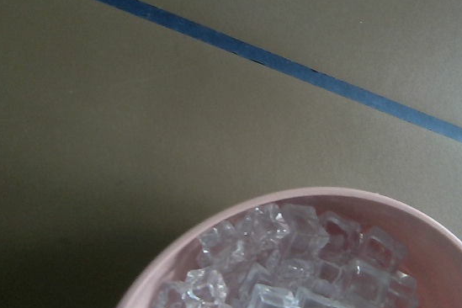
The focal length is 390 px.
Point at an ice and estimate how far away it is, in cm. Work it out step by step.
Location: (380, 250)
Opposite edges: (362, 237), (399, 262)
Span in pixels = sqrt((399 - 362)^2 + (262 - 237)^2) = 45 px
True span: about 2.6 cm
Distance from the camera = focal length * true span / span in pixels = 390 * 2.6 / 45 = 22.5 cm
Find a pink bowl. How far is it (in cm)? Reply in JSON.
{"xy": [459, 295], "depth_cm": 20.6}
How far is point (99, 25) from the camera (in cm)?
25.0
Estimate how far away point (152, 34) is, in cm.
25.5
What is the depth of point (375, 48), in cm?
27.9
